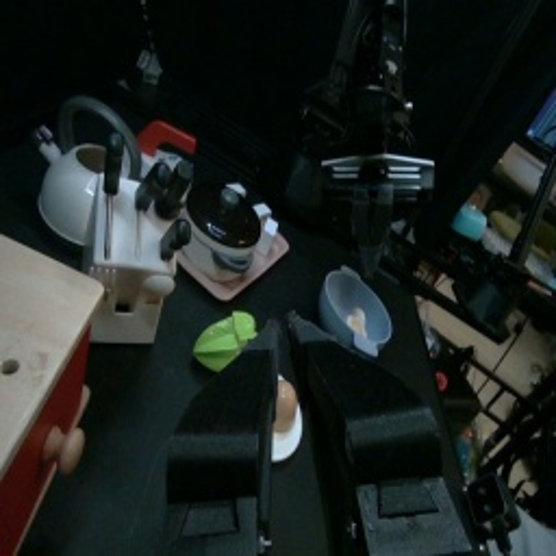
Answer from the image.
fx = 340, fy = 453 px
What's the range from the camera to the point at (207, 142) (centimeters)? A rough figure will do.
=> 64
How far is the point at (70, 253) from where the picture was taken (centimeters)? A rough figure will do.
=> 35
Estimate depth: the point at (522, 59). In centimeters, please. A rough figure will do.
=> 60
At what distance from the camera does the point at (48, 192) appear (centimeters)? A rough figure will do.
=> 35
depth from camera for the point at (239, 116)
In centimeters, please. A rough figure will do.
=> 74
How far is the point at (48, 192) located from the point at (70, 253) (centimeters)? A rough figure will do.
=> 5
Now find how far the point at (124, 57) is from the point at (522, 59). In centimeters, please. A rough figure will do.
=> 72
What's the distance from my viewpoint to the point at (485, 322) (centimeters)? A rough figure will do.
=> 68
